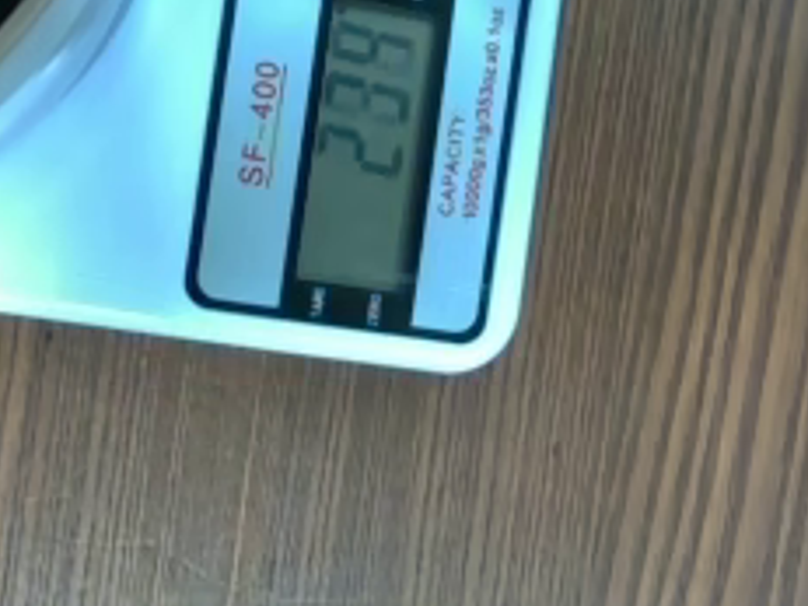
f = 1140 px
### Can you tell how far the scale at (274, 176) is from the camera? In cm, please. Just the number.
20.2

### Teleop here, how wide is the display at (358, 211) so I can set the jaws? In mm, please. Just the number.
18

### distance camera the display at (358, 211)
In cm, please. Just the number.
20.5

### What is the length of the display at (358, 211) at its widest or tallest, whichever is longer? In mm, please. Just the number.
50

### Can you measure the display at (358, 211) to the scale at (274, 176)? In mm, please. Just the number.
16

